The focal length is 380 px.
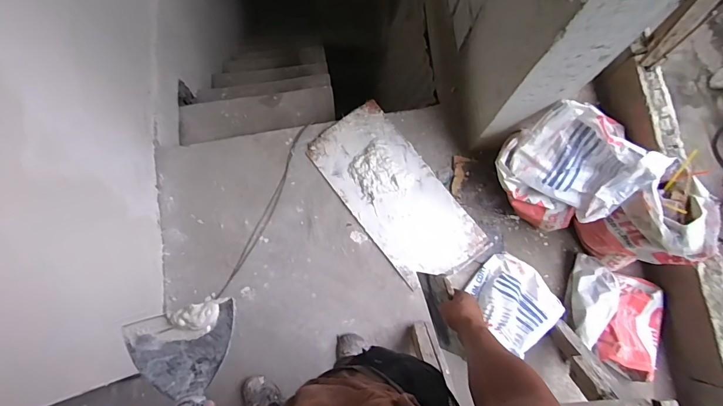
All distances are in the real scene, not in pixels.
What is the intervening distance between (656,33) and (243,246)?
1.778 m

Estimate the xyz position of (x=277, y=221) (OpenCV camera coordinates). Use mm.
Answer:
(-333, 73, 1516)

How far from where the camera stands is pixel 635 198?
1.223 metres

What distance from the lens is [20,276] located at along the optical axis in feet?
2.692

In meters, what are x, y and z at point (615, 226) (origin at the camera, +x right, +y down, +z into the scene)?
(0.880, 0.080, 1.329)

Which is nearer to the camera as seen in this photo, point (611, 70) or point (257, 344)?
point (257, 344)

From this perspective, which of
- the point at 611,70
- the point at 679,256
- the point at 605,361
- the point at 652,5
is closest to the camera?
the point at 652,5

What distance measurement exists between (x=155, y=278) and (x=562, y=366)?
151.2 centimetres

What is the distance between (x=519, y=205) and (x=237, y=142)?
111.8cm

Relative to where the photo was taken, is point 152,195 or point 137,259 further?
point 152,195

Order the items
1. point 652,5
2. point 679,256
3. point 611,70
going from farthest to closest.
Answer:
point 611,70
point 679,256
point 652,5

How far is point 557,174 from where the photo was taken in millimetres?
1296

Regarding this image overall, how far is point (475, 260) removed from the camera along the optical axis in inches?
58.81

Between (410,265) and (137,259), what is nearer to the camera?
(137,259)

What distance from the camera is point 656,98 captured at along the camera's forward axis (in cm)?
147.0

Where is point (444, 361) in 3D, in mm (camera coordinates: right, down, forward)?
(258, 492, 1191)

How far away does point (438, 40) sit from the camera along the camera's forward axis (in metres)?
1.793

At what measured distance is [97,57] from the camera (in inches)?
49.58

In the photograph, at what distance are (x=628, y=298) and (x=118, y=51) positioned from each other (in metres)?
2.097

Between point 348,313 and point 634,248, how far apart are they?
1.025 metres

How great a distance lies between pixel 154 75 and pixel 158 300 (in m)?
0.934

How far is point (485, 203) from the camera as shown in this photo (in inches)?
61.61

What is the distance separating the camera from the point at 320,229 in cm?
151.7
